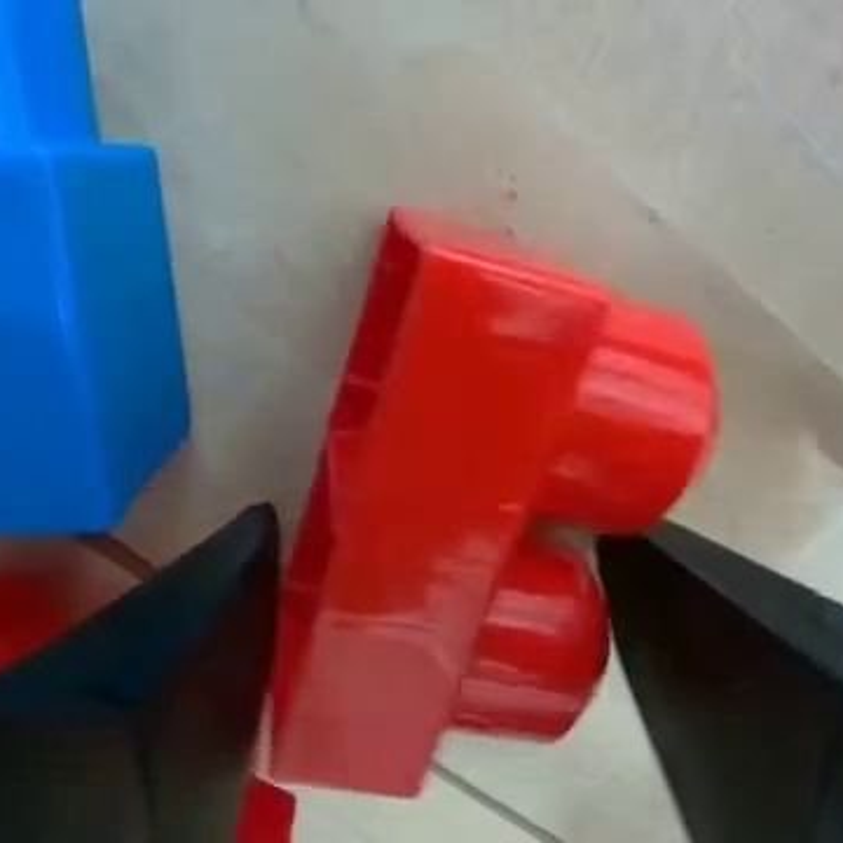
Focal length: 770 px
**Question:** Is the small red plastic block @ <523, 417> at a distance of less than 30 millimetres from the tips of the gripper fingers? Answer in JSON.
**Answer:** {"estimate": false}

